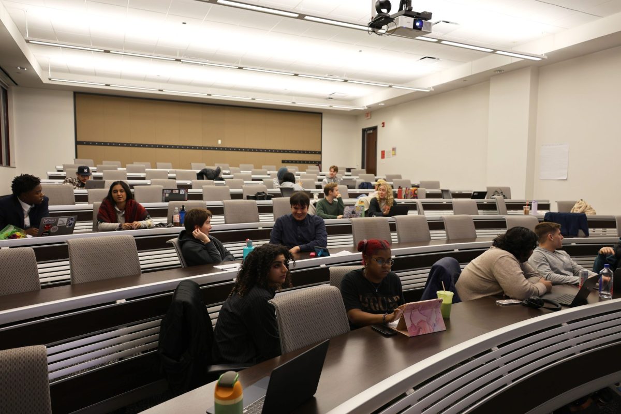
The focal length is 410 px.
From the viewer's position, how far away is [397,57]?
10.0 m

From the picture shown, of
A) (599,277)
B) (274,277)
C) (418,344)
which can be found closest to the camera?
(418,344)

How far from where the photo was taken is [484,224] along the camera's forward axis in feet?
19.2

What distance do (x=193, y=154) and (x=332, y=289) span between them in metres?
14.6

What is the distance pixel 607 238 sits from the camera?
5062 mm

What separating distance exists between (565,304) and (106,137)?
49.5 ft

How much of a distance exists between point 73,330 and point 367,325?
1.62 m

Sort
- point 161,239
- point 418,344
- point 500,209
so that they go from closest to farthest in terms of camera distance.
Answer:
point 418,344 → point 161,239 → point 500,209

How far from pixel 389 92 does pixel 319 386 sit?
13526 millimetres

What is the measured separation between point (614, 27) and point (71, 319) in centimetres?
942

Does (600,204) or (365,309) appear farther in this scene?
(600,204)

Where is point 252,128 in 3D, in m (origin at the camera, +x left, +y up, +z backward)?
(2.33, 3.17, -16.47)

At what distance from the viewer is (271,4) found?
22.8ft

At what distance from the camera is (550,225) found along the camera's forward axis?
11.7 feet

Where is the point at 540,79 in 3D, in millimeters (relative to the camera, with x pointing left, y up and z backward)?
(-5559, 3083, -9852)

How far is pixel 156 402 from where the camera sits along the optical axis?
2.60 meters

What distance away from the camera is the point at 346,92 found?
47.8ft

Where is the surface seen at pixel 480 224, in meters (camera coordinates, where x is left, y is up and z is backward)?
(-2.44, -0.26, -5.84)

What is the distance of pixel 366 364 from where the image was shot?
65.4 inches

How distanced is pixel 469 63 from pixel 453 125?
2.37 meters

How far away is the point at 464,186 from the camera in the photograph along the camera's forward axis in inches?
481

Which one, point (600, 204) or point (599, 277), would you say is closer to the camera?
point (599, 277)

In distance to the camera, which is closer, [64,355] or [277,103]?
[64,355]
